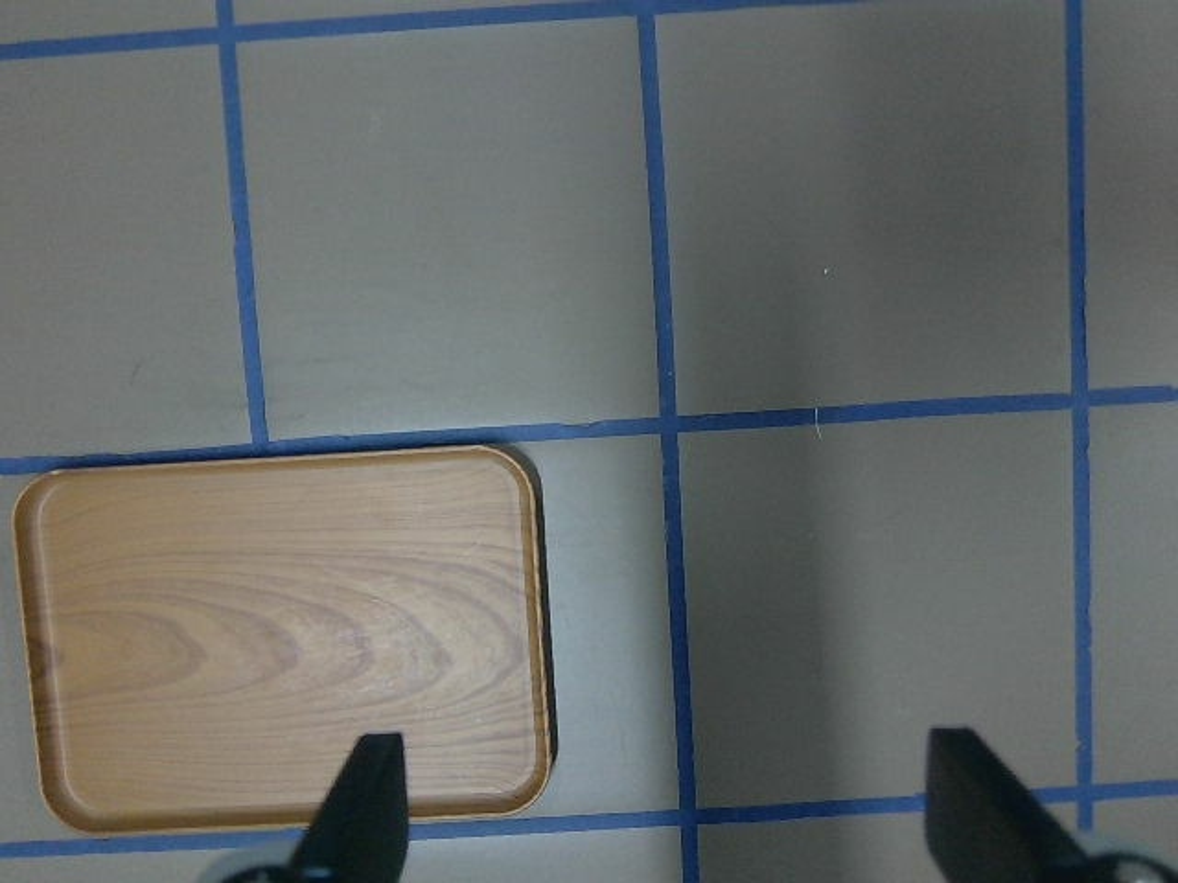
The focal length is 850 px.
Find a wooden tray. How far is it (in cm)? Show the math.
Location: (234, 617)
Edges: (28, 656), (543, 627)
Span in the image = sqrt((543 - 28)^2 + (656 - 627)^2) = 516 px
Physical span ≈ 31.1 cm
Depth = focal length * physical span / span in the image = 850 * 31.1 / 516 = 51.2 cm
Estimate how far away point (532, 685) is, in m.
0.51
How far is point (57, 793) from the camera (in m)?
0.52
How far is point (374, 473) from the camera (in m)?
0.51
